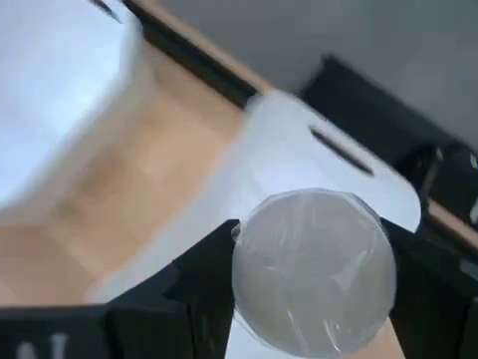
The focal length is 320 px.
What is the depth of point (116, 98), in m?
0.247
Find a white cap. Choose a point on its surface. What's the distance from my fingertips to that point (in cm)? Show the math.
Where the fingertips would meet: pixel (308, 233), depth ≈ 10.9 cm
White cap: pixel (315, 269), depth ≈ 8.1 cm
Ahead = object depth - fingertip depth = 8.1 - 10.9 = -2.8 cm
Right of the fingertips ≈ -0.1 cm
Down from the fingertips ≈ 0.5 cm
Total distance = sqrt(ahead^2 + right^2 + down^2) = sqrt((-2.8)^2 + (-0.1)^2 + 0.5^2) = 2.8 cm
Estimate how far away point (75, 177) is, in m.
0.265
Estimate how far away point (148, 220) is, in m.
0.283
